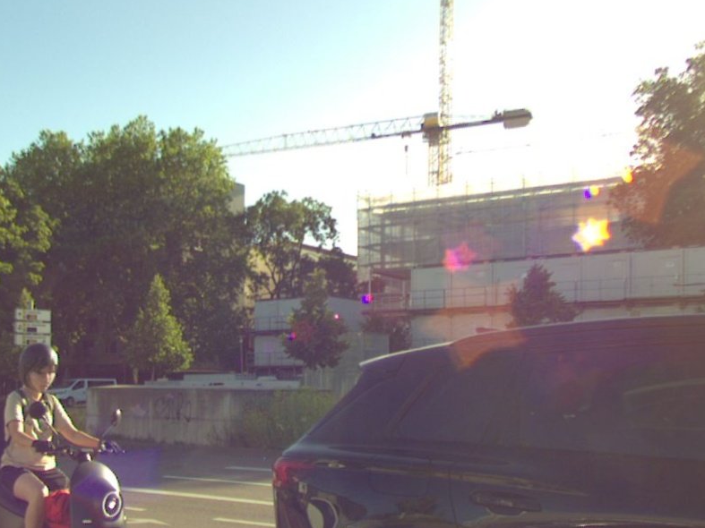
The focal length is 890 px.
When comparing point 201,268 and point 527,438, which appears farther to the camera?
point 201,268

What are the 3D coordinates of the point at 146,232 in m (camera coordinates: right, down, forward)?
(-18.32, -2.83, 77.79)

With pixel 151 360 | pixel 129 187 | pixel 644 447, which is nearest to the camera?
pixel 644 447

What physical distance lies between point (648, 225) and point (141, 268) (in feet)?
133

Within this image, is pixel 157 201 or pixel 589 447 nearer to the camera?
pixel 589 447

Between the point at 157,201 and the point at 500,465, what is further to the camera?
the point at 157,201

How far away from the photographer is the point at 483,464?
10.6ft

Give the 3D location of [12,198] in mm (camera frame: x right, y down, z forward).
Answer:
(-26270, -5104, 66620)

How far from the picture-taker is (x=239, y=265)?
79821 millimetres

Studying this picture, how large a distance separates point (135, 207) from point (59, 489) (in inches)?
2927

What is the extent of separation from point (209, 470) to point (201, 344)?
63.9 m

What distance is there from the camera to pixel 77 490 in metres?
5.57

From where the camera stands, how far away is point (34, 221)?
214 feet

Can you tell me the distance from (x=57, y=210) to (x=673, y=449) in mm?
70824

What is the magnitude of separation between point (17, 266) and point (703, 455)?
6399 cm

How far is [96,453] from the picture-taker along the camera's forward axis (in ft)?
17.3

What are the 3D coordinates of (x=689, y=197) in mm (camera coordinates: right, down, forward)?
(20077, -3715, 59898)

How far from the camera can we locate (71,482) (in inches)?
219

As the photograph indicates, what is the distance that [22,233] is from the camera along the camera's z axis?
62937 millimetres

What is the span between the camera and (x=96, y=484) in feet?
16.4

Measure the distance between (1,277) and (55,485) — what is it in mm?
64934

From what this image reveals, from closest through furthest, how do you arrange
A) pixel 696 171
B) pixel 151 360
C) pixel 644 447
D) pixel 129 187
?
pixel 644 447, pixel 151 360, pixel 696 171, pixel 129 187

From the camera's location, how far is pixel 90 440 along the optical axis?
5.59 m
